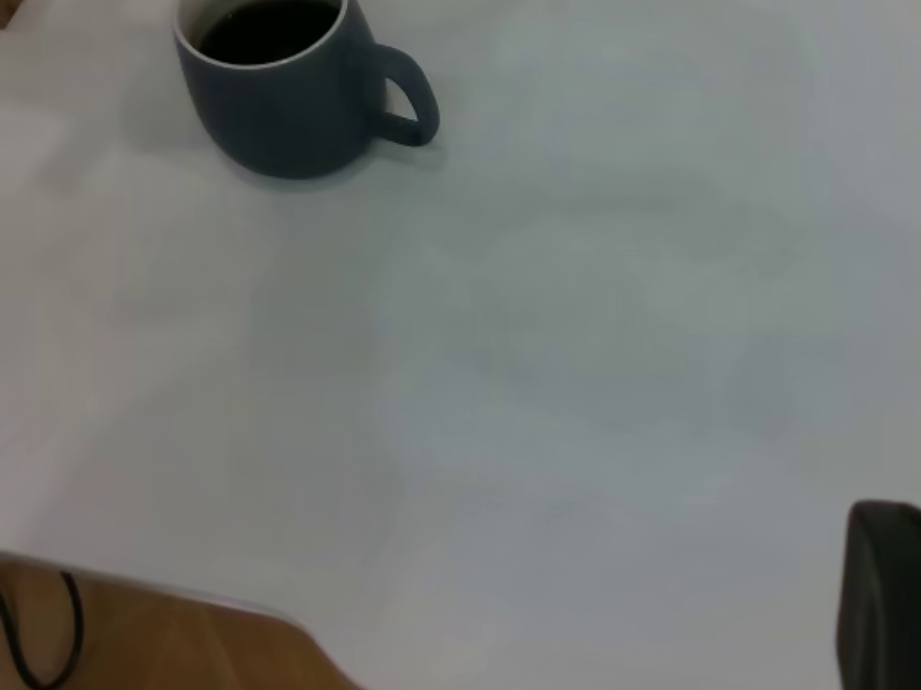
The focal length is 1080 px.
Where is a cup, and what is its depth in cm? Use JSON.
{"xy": [287, 75], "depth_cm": 51.5}
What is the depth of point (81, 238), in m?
0.548
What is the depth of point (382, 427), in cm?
50.0
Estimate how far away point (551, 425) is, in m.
0.502
